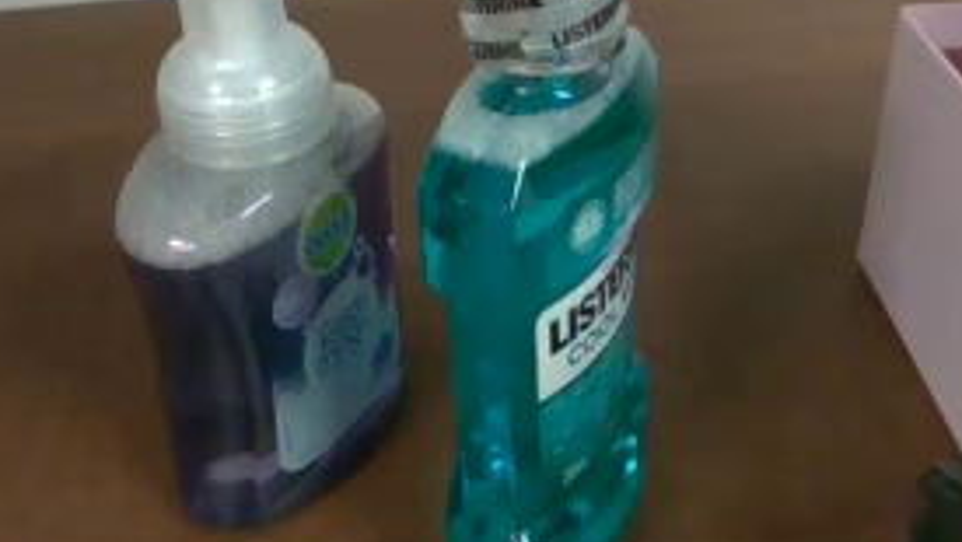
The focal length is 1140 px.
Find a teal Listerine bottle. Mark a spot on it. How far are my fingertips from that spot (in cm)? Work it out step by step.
Where the fingertips would meet: pixel (348, 533), depth ≈ 9.5 cm
Teal Listerine bottle: pixel (540, 166), depth ≈ 21.1 cm
Forward = object depth − fingertip depth = 21.1 − 9.5 = 11.6 cm
Right of the fingertips ≈ 3.4 cm
Down from the fingertips ≈ -2.7 cm
Total distance = √(forward² + right² + down²) = √(11.6² + 3.4² + (-2.7)²) = 12.4 cm
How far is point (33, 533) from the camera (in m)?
0.312
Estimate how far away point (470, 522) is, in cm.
26.1
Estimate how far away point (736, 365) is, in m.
0.344
